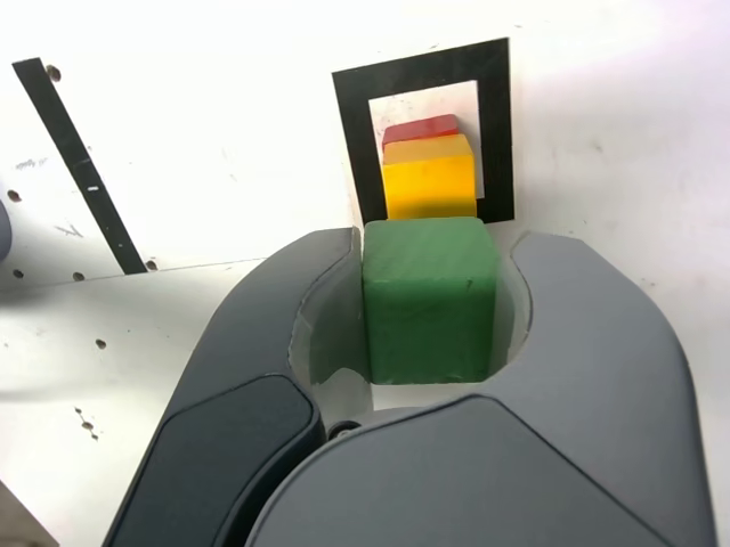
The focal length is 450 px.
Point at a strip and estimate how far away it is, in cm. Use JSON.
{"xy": [80, 166], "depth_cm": 29.6}
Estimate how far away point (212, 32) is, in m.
0.248
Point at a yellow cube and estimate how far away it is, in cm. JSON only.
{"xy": [430, 180], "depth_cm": 19.6}
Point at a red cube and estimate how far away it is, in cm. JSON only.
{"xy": [421, 127], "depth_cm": 24.9}
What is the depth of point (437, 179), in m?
0.195
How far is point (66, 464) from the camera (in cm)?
47.1
